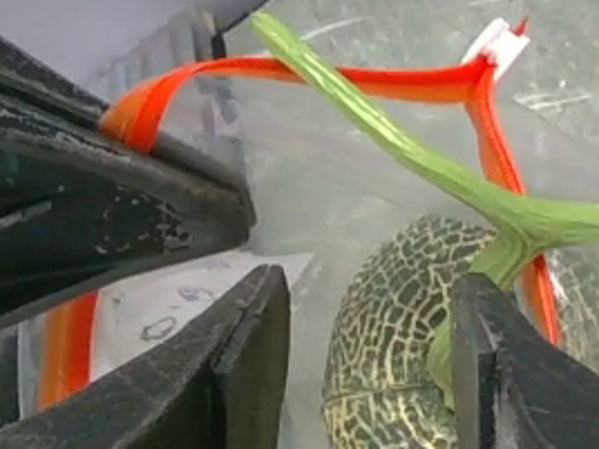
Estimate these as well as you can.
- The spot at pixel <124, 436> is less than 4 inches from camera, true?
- Yes
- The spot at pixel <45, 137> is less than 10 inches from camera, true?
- Yes
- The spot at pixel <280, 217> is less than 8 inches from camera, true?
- No
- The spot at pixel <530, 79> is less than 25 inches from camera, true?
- Yes
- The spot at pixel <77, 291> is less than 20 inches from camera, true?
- Yes
